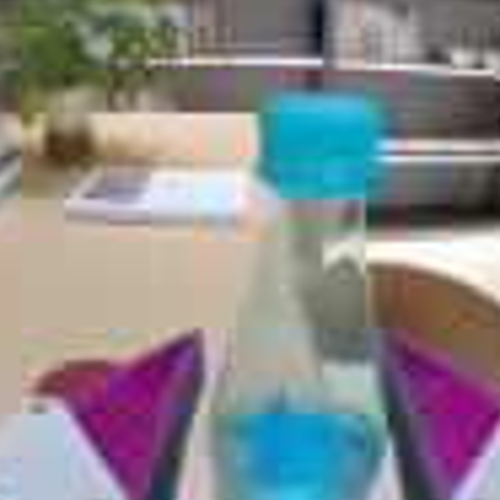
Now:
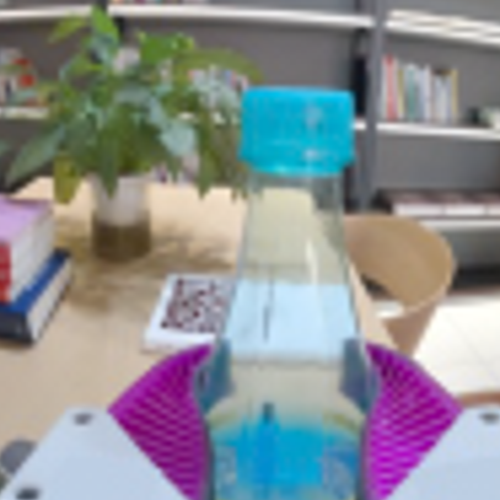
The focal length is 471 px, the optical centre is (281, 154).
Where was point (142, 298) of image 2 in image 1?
[75, 184]
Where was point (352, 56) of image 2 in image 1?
out of view
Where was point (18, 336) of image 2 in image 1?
out of view
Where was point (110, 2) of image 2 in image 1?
out of view
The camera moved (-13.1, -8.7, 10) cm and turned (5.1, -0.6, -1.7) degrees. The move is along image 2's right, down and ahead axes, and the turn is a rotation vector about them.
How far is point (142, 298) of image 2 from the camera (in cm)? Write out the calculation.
Match in image 1: (75, 184)
Lens distortion: too large to triangulate
Depth by eye ~ 57.1 cm
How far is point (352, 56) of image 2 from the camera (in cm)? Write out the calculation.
Match in image 1: out of view, so can't triangulate
Depth by eye ~ 208.4 cm
